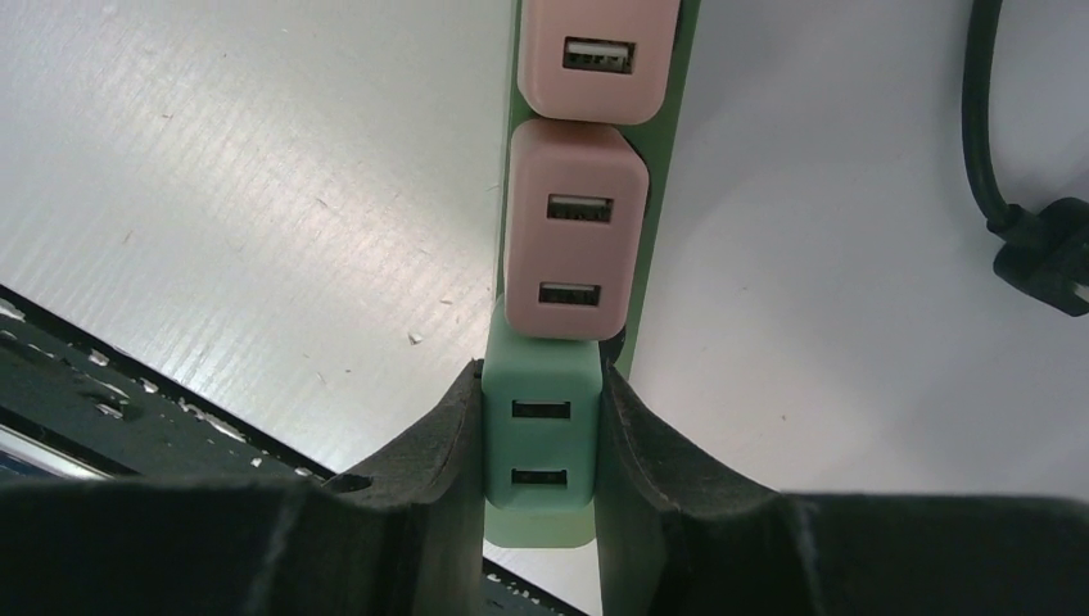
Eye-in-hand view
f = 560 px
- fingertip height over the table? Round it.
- To bring its tips level with the table, the hand must descend 0.05 m.
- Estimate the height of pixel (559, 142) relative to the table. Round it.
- Measured up from the table, pixel (559, 142) is at 0.07 m.
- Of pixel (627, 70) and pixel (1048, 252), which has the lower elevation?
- The one that's lower is pixel (1048, 252).
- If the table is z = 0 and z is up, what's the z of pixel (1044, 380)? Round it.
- Relative to the table, the height of pixel (1044, 380) is 0.00 m.
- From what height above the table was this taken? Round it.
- The lens's height over the table is 0.18 m.
